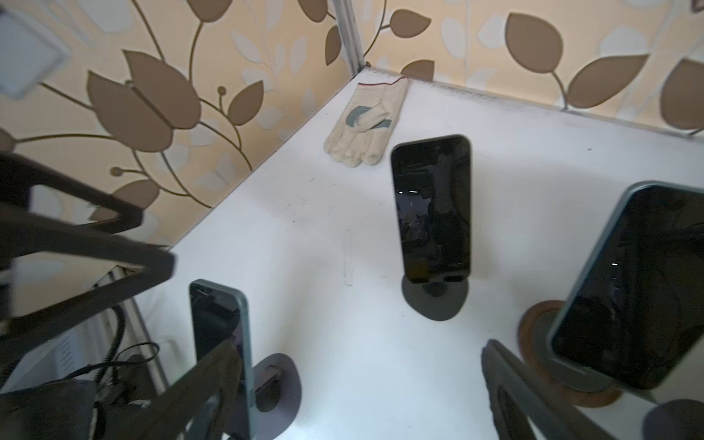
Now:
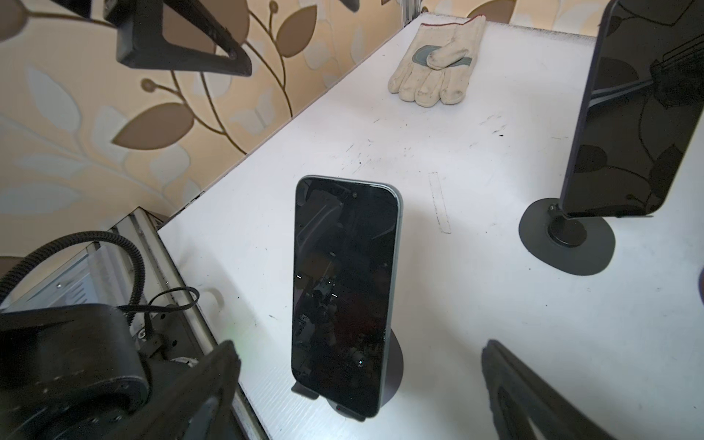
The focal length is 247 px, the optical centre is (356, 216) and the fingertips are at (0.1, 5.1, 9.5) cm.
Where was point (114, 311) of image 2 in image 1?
[78, 386]
